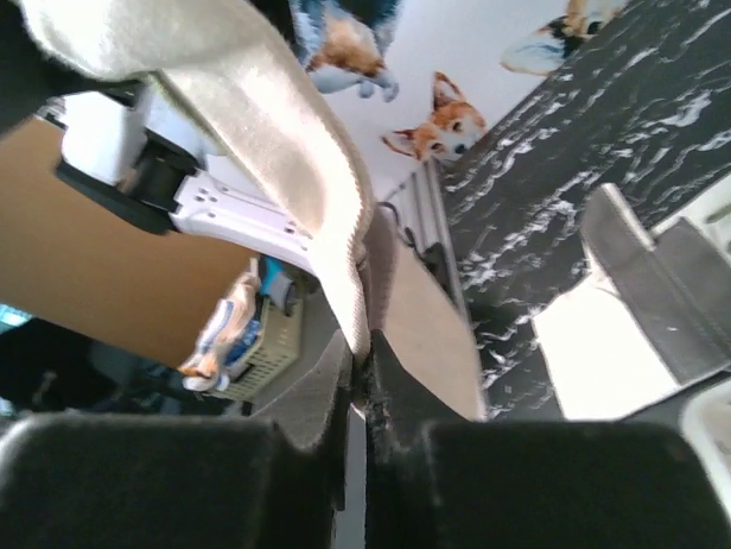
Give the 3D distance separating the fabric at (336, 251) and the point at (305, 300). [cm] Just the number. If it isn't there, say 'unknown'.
81.1
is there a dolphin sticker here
no
